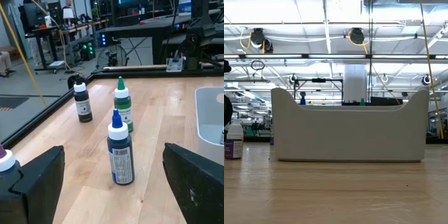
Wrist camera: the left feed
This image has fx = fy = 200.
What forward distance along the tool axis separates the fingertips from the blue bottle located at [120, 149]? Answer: 146 millimetres
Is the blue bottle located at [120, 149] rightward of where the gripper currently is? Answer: Yes
